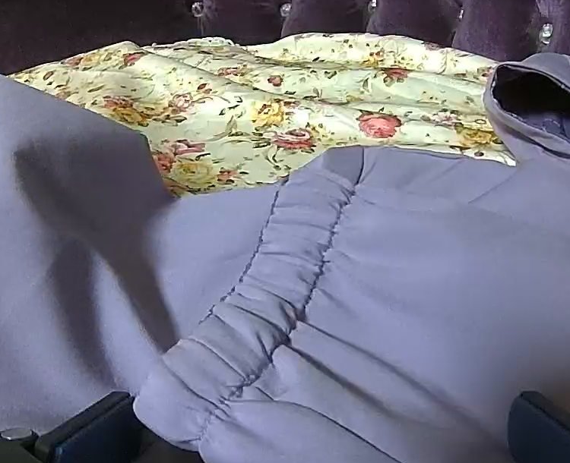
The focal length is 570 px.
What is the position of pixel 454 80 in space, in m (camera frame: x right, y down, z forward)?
(0.123, -0.113, 0.394)

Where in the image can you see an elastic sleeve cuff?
(246, 306)

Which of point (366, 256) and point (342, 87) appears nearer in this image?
point (366, 256)

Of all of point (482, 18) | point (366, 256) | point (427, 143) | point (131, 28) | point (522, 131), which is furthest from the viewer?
point (131, 28)

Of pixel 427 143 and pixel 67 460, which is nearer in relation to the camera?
pixel 67 460

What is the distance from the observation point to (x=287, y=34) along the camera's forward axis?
60.0 centimetres

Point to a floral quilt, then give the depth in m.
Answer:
[261, 101], 0.351 m

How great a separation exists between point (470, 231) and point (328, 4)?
48.3 cm

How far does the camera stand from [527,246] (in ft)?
0.46

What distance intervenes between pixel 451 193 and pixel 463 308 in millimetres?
46

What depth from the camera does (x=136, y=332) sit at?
0.433 feet

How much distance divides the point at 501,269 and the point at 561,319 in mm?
20

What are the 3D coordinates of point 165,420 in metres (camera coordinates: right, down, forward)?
(-0.025, 0.039, 0.111)

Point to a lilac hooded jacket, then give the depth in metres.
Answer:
(397, 260), 0.142 metres

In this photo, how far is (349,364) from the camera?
0.397ft

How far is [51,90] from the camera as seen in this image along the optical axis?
1.410 ft

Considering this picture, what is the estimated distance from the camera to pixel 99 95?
1.241 ft

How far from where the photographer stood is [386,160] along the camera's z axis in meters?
0.18

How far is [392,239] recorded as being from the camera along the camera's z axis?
0.15 m

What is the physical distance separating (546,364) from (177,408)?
0.08m
